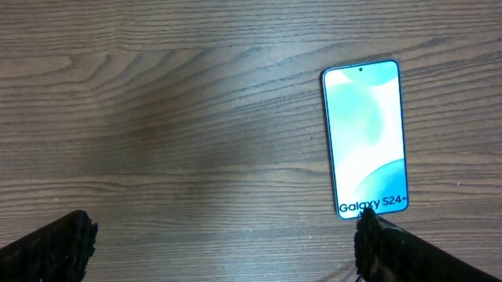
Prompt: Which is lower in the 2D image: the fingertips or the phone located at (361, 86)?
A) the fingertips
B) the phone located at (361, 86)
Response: A

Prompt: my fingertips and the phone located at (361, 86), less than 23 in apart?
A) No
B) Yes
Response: B

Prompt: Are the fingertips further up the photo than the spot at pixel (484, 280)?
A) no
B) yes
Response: B

